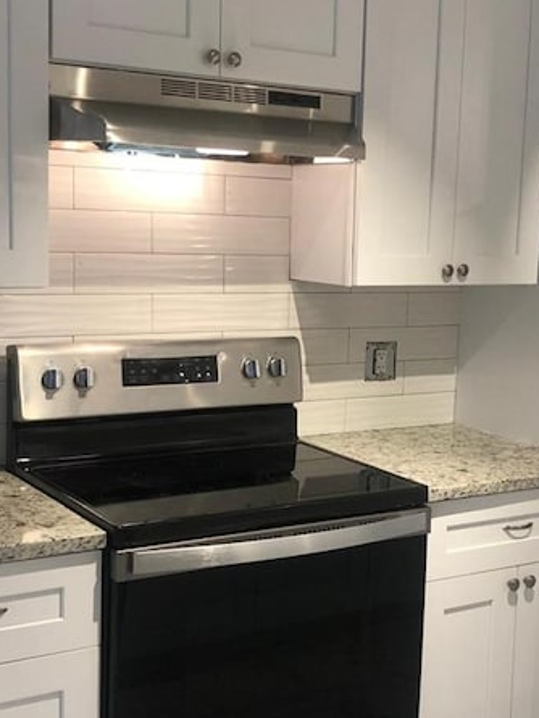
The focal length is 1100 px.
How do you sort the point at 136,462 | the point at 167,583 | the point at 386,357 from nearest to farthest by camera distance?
1. the point at 167,583
2. the point at 136,462
3. the point at 386,357

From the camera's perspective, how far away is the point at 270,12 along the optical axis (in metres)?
2.43

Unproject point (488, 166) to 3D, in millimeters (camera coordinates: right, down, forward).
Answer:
(559, -491, 2791)

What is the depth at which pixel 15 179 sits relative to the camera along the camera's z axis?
2.20 m

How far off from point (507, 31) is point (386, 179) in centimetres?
52

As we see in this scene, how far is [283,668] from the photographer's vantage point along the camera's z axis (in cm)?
225

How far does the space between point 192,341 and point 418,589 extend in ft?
2.63

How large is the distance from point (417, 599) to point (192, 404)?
2.33 ft

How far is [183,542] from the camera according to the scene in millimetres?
2093

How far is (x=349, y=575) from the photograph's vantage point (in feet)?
7.60

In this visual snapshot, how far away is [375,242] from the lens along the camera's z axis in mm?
2661

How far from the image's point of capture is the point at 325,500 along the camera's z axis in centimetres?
227

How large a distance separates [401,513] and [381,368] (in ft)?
2.55

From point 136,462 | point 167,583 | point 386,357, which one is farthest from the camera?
point 386,357

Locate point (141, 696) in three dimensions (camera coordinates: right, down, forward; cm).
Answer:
(-24, 64, 209)

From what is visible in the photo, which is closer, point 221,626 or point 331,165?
point 221,626

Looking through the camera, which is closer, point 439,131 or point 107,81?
point 107,81

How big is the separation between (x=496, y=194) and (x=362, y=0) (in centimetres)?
61

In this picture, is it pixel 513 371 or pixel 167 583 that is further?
pixel 513 371

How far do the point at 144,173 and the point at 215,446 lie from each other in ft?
2.24

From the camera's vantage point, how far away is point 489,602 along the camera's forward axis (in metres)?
2.59

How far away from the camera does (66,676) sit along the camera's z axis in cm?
204

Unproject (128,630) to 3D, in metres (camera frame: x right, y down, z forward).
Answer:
(-0.26, 0.50, 2.06)
